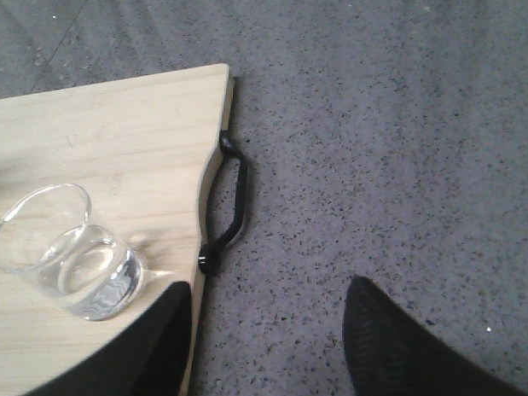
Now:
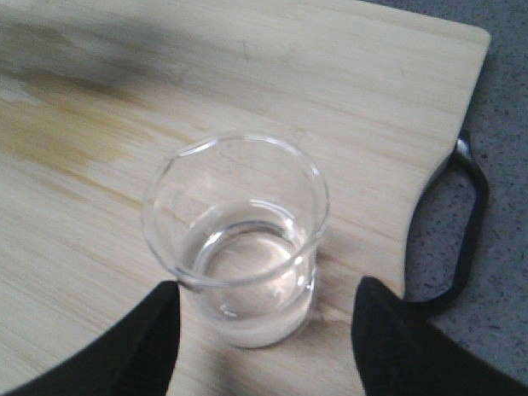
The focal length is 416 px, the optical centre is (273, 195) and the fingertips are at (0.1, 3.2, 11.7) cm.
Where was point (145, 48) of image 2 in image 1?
out of view
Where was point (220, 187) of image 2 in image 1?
[45, 233]
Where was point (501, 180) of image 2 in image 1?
[260, 150]
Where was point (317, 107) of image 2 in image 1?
[127, 156]
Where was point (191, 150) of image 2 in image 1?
[9, 215]
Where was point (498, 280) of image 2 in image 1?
[267, 208]
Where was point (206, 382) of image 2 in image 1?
[84, 343]
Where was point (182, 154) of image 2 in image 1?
[5, 219]
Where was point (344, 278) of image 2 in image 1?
[163, 248]
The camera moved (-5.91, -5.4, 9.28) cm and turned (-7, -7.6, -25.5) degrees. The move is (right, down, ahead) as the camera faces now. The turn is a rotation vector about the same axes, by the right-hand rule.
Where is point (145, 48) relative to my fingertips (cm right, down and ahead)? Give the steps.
Same point in image 1: out of view, so can't triangulate
Estimated depth ≈ 24.8 cm
Right of the camera = (x − centre x) × depth / focal length = (145 − 273) × 24.8 / 416 = -7.6 cm
Down from the camera = (y − centre y) × depth / focal length = (48 − 195) × 24.8 / 416 = -8.8 cm
Offset = (right, down, depth) − fingertips = (-7.6, -8.8, 24.8) − (0.1, 3.2, 11.7) = (-7.7, -12.0, 13.1) cm
Between the fingers? no
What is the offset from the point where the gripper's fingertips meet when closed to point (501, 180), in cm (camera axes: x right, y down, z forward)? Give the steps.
Same point in image 1: (260, 150)
Lens distortion: small
Without the rotation = (260, 150) rotated by (7, 7.6, 25.5) degrees = (347, 110)
Shift in x = 347 − 501 = -154 px
Pixels from centre = 347 − 273 = 74 px
Depth = (focal length × move right − pixels from centre × move ahead) / shift = (416 × (-5.91) − 74 × 9.28) / (-154) = (-2458.56 − 686.72) / (-154) = -3145.28 / (-154) = 20.4 cm
Right of the camera = (x − centre x) × depth / focal length = (501 − 273) × 20.4 / 416 = 11.2 cm
Down from the camera = (y − centre y) × depth / focal length = (180 − 195) × 20.4 / 416 = -0.7 cm
Offset = (right, down, depth) − fingertips = (11.2, -0.7, 20.4) − (0.1, 3.2, 11.7) = (11.1, -3.9, 8.7) cm
Between the fingers? no
